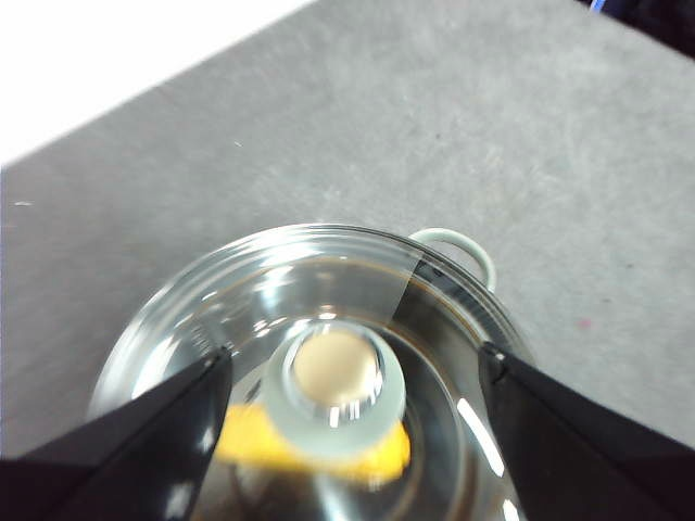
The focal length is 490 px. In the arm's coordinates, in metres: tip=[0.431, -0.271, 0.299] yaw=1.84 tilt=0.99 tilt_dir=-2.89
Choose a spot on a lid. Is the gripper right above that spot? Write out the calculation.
Lid: pixel (351, 328)
Going straight down, the gripper lands at: (348, 467)
Error right in the image ≈ -0.001 m
Error up in the image ≈ 0.054 m
Image right, in the arm's axes = (cos(yaw), sin(yaw)) = (cos(1.84), sin(1.84)) = (-0.266, 0.964)
Image up, in the arm's axes = (-sin(yaw), cos(yaw)) = (-0.964, -0.266)
Move = error right · image right + error up · image up = -0.001 · (-0.266, 0.964) + 0.054 · (-0.964, -0.266) = (-0.052, -0.015) m
Goal = tip + move = (0.431, -0.271) + (-0.052, -0.015) = (0.379, -0.286) m
Length of the move = √((-0.052)² + (-0.015)²) = 0.054 m
Lined up (within 0.02 m)? 0.054 ≥ 0.02, so no
